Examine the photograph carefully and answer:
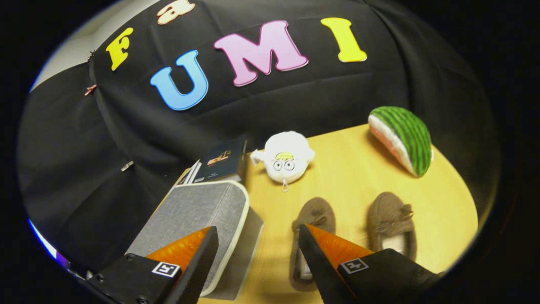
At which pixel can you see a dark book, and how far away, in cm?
[222,162], 52.3 cm

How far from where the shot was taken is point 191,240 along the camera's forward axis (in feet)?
0.345

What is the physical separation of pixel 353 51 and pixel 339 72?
0.161 m

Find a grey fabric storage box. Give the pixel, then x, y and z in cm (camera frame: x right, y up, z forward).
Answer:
(199, 215), at (-11.9, -12.4, 24.6)

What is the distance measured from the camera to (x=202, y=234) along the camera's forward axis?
4.68 inches

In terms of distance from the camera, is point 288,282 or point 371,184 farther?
point 371,184

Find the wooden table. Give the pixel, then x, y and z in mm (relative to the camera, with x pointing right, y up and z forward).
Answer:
(351, 175), at (231, -71, 426)

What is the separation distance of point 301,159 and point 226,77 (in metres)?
0.544

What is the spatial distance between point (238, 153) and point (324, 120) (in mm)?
484

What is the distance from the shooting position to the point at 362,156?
472 millimetres

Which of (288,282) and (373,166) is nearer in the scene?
(288,282)

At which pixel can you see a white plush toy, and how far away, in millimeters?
(285, 160), 469 millimeters

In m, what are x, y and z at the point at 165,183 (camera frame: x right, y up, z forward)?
(-0.716, -0.237, 0.958)

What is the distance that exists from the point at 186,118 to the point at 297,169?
0.661 meters

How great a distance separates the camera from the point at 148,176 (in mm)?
900

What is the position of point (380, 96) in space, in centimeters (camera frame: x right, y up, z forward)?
(59.0, 34.7, 68.8)

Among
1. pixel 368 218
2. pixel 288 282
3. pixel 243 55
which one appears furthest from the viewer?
pixel 243 55

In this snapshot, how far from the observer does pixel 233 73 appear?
66.4 centimetres

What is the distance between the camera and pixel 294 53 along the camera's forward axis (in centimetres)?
60.9

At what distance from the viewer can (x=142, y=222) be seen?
0.732 meters

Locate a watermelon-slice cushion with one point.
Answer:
(404, 137)

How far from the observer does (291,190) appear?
0.463 metres
